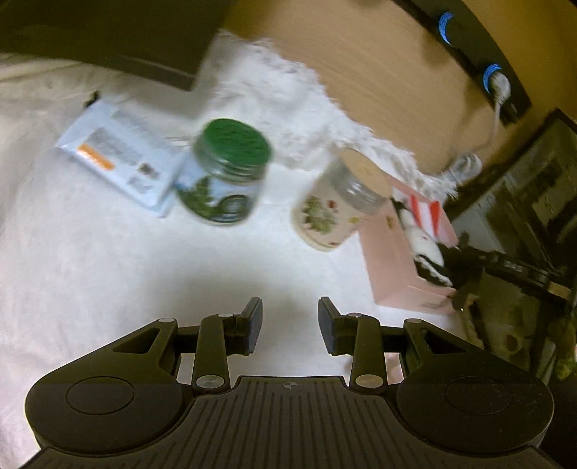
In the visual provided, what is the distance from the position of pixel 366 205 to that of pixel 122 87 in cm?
30.9

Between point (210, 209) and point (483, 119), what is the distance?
0.528 m

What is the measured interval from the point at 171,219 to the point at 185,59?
153mm

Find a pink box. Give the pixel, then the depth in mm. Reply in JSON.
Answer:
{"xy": [391, 267], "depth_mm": 306}

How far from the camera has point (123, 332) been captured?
0.157m

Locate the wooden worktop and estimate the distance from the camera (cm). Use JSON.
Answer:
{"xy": [390, 83], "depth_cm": 35.9}

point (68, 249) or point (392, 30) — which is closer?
point (68, 249)

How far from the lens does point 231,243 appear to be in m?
0.256

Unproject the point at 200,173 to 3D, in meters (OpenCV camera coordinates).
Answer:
(-0.074, -0.054, 0.210)

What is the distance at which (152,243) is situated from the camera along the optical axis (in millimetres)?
210

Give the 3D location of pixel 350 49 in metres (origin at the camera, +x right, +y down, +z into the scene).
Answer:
(0.087, -0.275, 0.316)

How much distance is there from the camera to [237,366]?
18.9cm

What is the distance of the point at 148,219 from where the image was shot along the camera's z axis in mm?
220

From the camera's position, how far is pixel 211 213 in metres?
0.230

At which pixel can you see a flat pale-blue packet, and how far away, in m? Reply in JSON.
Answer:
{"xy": [117, 157], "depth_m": 0.201}

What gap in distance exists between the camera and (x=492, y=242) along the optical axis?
0.431 m

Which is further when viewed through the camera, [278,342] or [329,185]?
[329,185]

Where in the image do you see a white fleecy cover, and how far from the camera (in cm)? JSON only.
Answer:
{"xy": [108, 270], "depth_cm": 17.5}

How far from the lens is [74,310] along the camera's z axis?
0.143 meters

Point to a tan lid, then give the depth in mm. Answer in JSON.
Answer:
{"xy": [365, 172], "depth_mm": 269}

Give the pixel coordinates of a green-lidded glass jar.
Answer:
(225,171)

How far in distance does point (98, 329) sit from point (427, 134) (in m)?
0.549

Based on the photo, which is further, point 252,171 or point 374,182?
point 374,182
